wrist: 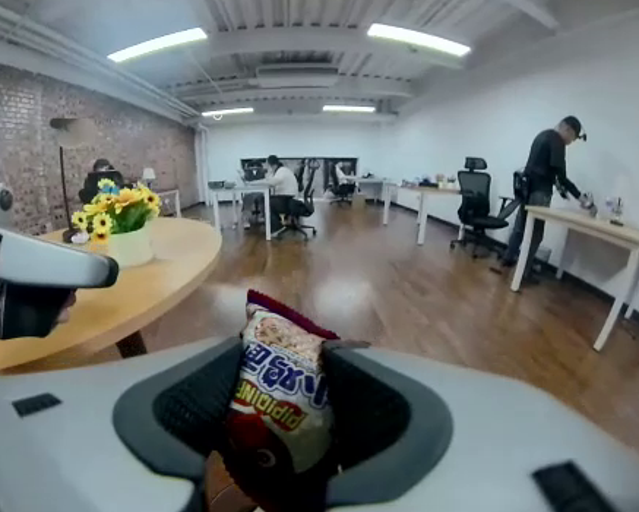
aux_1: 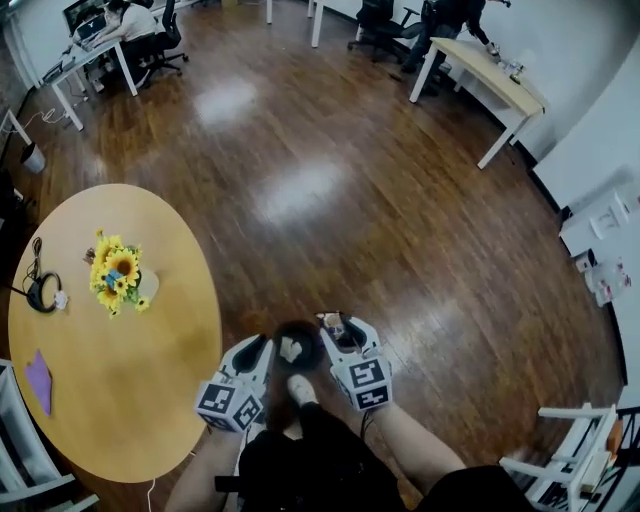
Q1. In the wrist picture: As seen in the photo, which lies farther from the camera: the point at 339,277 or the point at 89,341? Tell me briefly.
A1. The point at 339,277, it's more distant.

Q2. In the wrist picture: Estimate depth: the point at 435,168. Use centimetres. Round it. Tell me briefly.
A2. It's 411 cm away.

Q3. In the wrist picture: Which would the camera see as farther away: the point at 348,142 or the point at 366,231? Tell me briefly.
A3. The point at 348,142 is the more distant one.

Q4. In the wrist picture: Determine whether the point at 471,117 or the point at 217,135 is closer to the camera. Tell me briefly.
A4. The point at 471,117 is closer.

